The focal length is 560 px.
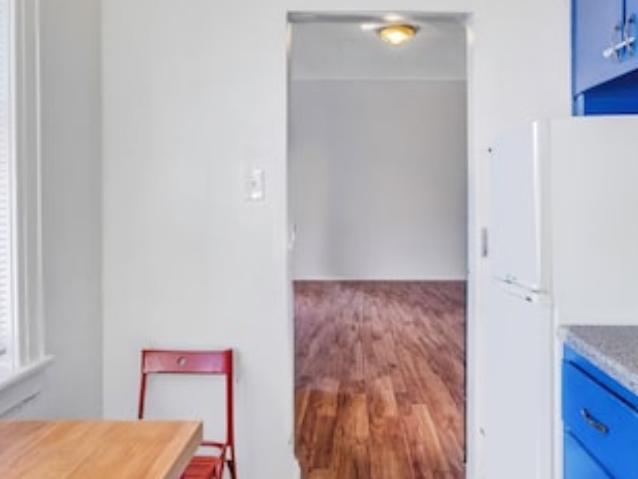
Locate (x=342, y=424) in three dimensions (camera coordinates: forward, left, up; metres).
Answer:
(3.38, -0.16, -1.07)

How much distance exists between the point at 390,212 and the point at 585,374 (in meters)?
6.05

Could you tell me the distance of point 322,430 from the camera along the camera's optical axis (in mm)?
3295

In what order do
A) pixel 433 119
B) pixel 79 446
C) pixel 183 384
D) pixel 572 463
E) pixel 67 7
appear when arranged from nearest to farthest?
pixel 79 446 < pixel 572 463 < pixel 67 7 < pixel 183 384 < pixel 433 119

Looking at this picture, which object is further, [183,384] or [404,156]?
[404,156]

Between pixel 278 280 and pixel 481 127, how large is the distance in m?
1.08

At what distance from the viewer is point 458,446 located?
3030 mm

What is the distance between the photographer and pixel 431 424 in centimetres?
335

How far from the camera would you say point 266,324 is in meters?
2.41

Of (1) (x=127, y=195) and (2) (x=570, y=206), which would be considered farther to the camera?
(1) (x=127, y=195)

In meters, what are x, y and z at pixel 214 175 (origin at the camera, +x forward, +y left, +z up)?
(2.38, 0.43, 0.28)

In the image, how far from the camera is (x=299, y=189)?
738 centimetres

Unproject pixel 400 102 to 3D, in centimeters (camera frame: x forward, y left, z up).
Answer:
(729, -112, 185)

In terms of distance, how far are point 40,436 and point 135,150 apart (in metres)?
1.33

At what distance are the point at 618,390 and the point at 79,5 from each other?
7.35ft

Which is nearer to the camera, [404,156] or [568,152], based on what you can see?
[568,152]

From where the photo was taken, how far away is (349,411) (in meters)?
3.58

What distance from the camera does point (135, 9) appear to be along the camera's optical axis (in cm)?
234

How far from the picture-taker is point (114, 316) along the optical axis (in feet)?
8.04

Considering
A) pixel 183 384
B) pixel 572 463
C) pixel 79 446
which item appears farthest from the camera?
pixel 183 384

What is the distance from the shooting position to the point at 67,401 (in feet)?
7.11

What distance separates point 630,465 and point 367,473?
168 cm

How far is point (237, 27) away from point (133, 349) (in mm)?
1427
